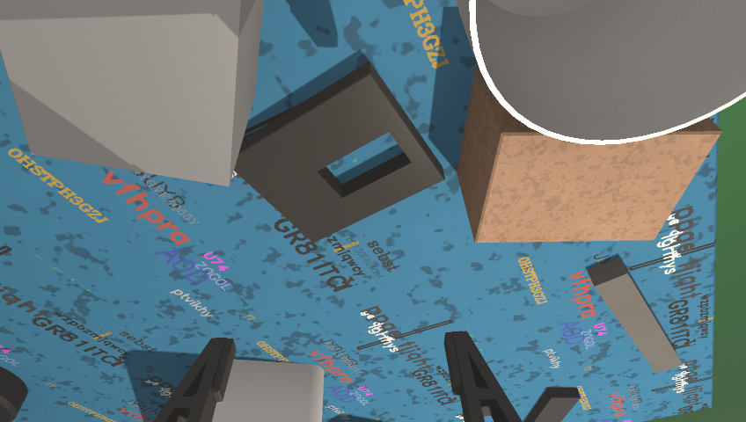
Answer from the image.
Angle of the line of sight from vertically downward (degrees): 44
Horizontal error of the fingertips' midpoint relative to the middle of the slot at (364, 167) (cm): 1.0
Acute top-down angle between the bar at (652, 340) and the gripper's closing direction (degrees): 54
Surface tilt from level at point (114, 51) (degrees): 0
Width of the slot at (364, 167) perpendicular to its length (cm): 2.0
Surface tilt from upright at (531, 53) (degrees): 7
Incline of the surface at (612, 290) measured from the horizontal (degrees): 0
